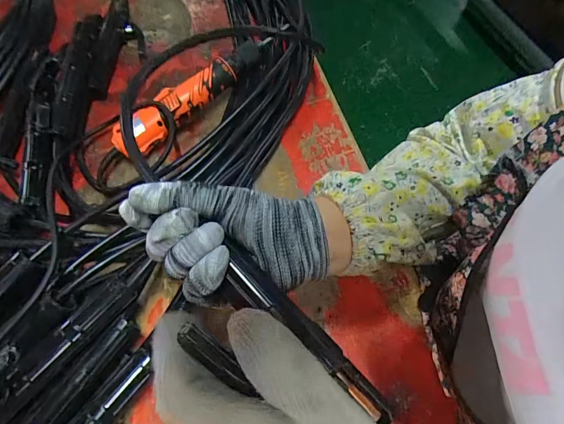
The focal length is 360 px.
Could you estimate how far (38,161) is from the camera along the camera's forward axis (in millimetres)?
437

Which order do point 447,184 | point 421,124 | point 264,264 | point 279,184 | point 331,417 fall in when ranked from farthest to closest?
1. point 421,124
2. point 279,184
3. point 447,184
4. point 264,264
5. point 331,417

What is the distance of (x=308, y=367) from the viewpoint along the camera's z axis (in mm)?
183

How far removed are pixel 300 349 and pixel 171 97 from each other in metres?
0.381

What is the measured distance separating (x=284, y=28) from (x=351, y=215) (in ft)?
1.240

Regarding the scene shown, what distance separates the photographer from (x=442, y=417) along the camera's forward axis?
0.342 m

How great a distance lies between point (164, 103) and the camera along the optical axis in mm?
461

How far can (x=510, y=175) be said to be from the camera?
237mm

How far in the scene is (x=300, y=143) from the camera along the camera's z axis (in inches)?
18.88

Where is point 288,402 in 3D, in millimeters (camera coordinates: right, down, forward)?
(3, 91, 173)

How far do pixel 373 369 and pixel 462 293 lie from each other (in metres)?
0.173

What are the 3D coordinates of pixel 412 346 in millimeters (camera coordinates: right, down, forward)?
(135, 139, 372)

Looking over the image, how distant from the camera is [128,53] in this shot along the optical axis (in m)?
0.545

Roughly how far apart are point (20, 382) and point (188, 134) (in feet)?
1.073

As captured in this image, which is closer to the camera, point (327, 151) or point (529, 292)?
point (529, 292)

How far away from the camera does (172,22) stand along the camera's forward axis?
0.571 meters

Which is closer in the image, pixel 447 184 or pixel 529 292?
pixel 529 292

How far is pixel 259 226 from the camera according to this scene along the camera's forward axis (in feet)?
0.750

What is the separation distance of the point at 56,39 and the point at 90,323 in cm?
45.3

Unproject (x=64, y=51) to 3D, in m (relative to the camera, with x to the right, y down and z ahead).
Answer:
(-0.296, -0.218, 0.491)

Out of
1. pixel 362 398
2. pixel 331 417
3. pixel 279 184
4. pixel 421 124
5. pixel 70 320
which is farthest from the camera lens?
pixel 421 124

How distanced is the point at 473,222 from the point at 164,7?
1.840ft

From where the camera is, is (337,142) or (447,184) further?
(337,142)
